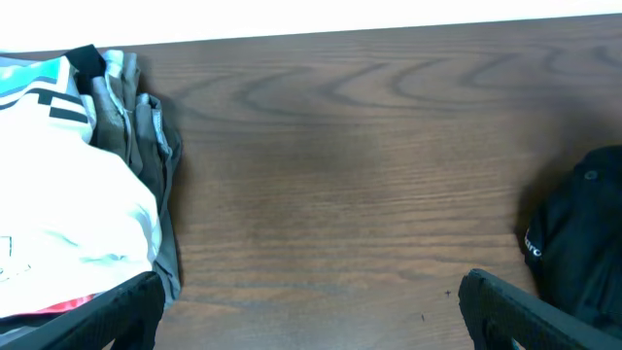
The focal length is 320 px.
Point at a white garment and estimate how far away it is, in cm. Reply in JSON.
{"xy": [81, 233], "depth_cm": 22.3}
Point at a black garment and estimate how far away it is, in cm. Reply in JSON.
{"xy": [573, 239], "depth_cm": 32.6}
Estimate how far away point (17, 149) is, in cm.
22.0
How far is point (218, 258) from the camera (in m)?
0.332
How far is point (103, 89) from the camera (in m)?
0.297
